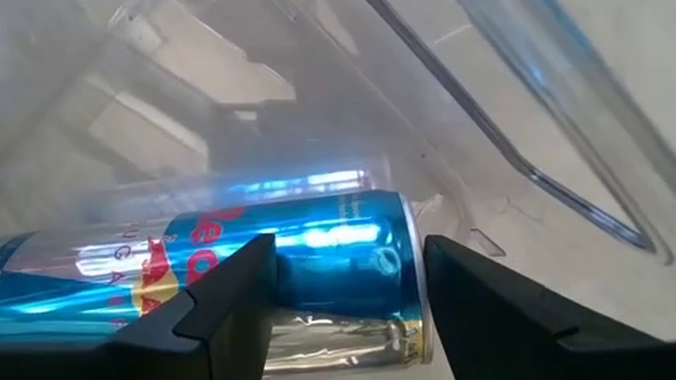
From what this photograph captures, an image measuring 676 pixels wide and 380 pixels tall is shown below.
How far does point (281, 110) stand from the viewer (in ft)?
0.459

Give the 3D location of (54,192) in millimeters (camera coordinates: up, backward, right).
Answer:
(-1, -147, -101)

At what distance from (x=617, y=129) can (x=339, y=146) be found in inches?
3.59

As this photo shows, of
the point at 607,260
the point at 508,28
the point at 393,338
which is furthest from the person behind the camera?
the point at 607,260

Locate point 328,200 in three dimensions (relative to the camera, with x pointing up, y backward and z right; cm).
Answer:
(-0.3, -11.0, -0.2)

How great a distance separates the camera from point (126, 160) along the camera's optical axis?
0.144 metres

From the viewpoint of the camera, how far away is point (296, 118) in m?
0.141

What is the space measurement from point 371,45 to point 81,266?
0.337 feet

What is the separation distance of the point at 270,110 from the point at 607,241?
12.7 centimetres

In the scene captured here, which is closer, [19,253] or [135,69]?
[19,253]

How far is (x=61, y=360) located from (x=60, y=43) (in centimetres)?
13.3

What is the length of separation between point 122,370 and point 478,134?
13.0 centimetres

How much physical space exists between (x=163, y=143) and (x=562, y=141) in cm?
13.3

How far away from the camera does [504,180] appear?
150 millimetres

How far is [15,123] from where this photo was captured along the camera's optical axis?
5.49 inches

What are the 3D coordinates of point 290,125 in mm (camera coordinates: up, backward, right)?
(21, -142, -16)

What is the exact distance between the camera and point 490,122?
5.64 inches

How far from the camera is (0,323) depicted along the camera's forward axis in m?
0.099

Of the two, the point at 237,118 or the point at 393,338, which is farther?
the point at 237,118

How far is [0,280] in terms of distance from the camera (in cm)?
10.4

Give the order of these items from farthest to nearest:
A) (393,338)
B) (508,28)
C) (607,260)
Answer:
(607,260), (508,28), (393,338)

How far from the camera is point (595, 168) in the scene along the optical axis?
0.149 m
